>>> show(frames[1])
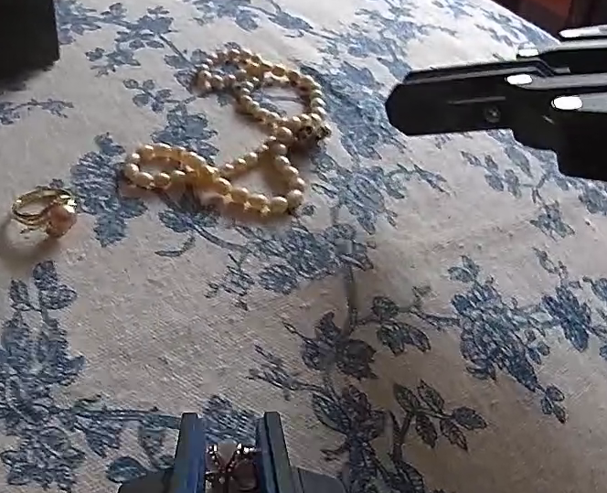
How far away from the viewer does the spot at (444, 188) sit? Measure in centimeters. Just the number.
21.1
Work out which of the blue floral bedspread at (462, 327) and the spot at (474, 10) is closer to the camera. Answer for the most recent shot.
blue floral bedspread at (462, 327)
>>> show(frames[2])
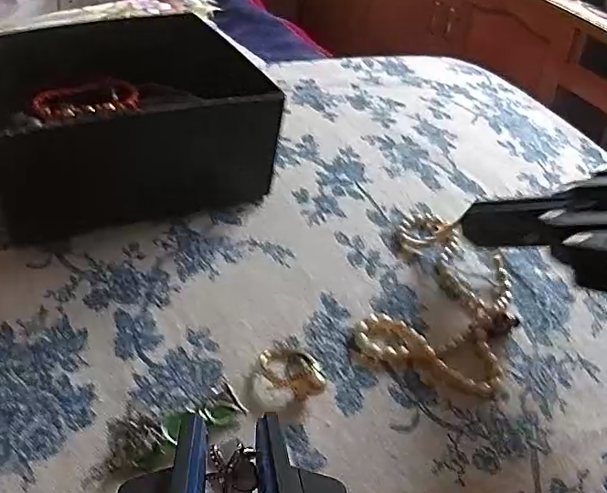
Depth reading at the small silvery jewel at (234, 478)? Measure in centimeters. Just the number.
12.2
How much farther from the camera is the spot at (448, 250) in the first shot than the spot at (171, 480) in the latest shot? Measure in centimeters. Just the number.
9.6
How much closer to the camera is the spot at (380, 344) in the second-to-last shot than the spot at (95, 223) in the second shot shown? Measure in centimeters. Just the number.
8.0
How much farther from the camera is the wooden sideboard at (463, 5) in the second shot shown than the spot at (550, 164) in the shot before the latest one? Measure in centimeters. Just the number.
118.5
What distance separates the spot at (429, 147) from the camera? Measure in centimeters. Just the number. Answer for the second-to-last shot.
22.8
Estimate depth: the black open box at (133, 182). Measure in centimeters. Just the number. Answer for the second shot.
23.3
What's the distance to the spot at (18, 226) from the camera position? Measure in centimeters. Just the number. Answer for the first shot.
16.6
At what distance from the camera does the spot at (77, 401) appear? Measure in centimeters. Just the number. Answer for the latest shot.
17.5
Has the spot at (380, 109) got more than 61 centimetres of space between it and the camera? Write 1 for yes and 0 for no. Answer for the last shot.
0
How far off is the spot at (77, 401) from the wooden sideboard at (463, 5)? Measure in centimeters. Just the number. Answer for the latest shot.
153.5
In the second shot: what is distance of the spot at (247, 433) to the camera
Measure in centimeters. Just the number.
17.9
